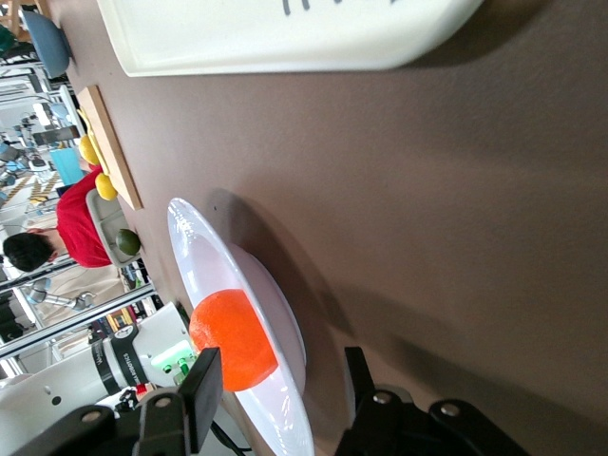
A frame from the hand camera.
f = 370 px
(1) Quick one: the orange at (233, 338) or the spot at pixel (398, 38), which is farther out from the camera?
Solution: the orange at (233, 338)
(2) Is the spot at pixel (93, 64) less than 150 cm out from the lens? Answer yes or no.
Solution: yes
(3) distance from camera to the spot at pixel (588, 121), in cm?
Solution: 7.3 cm
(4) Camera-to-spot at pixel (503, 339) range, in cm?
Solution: 11.0 cm
